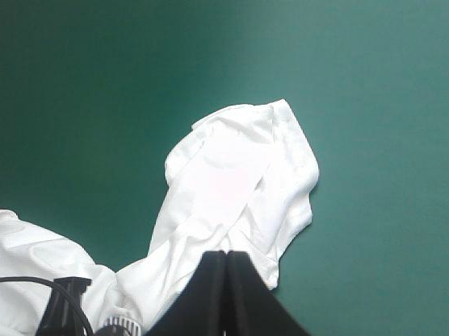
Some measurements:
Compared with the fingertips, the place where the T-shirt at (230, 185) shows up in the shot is higher.
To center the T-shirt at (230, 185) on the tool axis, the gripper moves 8 millimeters right and 92 millimeters down.
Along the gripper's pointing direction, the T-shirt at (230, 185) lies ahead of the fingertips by 299 millimeters.
